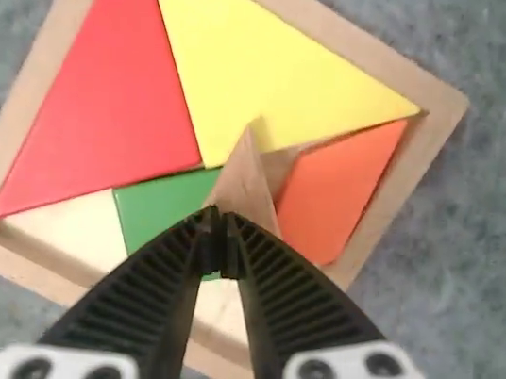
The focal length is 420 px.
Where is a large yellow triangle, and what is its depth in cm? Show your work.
Position in the image: (254, 68)
Edge pixels: (200, 149), (282, 21)
Apparent span = sqrt((282 - 200)^2 + (149 - 21)^2) = 152 px
Real span: about 4.5 cm
Distance = focal length * real span / apparent span = 420 * 4.5 / 152 = 12.4 cm
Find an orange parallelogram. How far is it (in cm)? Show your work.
Position in the image: (339, 191)
Edge pixels: (297, 157), (370, 197)
Apparent span = sqrt((370 - 297)^2 + (197 - 157)^2) = 83 px
Real span: about 2.6 cm
Distance = focal length * real span / apparent span = 420 * 2.6 / 83 = 13.2 cm
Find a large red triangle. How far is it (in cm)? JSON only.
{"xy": [104, 115], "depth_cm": 12.4}
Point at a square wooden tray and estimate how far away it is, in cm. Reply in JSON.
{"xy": [435, 118], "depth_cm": 13.0}
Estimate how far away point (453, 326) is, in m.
0.150
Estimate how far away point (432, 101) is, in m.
0.129
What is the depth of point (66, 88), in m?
0.122
